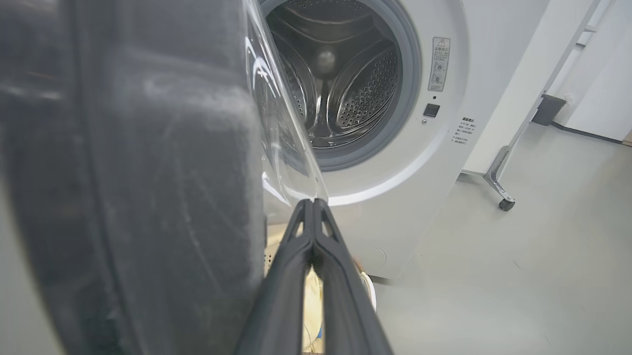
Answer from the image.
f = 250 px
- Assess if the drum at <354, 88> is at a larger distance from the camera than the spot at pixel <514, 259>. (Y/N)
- N
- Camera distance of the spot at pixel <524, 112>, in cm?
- Along the camera's viewing axis, the spot at pixel <524, 112> is 103.5 centimetres out.
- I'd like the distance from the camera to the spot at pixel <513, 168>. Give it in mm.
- The range from the camera to the spot at pixel <513, 168> is 1491 millimetres.
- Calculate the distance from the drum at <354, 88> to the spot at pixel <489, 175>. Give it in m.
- The drum at <354, 88> and the spot at pixel <489, 175> are 0.879 metres apart.
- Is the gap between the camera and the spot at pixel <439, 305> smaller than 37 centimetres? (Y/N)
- N
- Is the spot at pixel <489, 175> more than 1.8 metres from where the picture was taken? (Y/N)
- N
